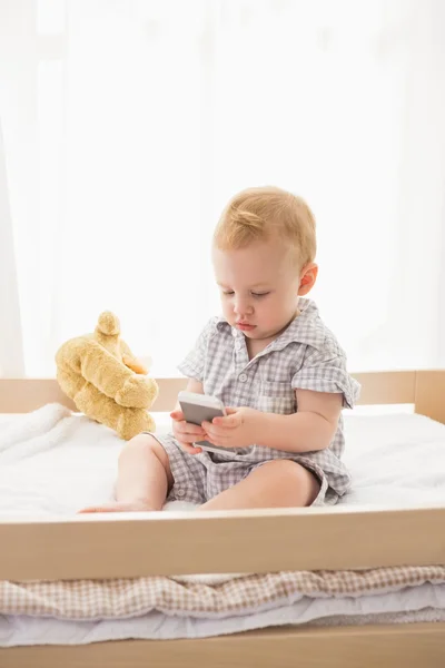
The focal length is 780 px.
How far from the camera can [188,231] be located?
2.01 meters

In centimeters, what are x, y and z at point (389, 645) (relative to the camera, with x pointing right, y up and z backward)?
(20, -37, -94)

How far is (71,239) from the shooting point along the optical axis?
1.97 metres

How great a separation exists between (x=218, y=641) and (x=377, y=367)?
1313 mm

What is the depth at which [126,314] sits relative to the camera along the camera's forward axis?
79.8 inches

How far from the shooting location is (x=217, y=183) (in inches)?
78.7

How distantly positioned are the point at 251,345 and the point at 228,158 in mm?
856

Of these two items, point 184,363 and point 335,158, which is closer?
point 184,363

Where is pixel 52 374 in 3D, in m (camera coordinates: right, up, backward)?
(-0.43, -0.10, -1.99)

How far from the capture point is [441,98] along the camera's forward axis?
2.05 m

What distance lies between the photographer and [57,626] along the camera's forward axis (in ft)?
2.97

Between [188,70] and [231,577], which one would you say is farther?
[188,70]

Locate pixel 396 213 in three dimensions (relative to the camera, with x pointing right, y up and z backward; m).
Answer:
(0.46, 0.32, -2.07)

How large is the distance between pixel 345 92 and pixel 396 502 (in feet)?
3.98

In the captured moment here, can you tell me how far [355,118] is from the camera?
2.03m

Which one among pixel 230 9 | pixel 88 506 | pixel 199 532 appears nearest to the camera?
pixel 199 532

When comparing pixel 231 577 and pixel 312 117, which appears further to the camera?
pixel 312 117

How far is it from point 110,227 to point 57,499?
929 mm

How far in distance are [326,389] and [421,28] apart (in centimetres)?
126

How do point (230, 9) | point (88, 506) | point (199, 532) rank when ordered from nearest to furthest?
point (199, 532), point (88, 506), point (230, 9)

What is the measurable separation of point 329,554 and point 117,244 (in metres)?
1.24

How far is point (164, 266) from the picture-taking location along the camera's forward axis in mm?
2018

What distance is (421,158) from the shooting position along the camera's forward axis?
81.2 inches
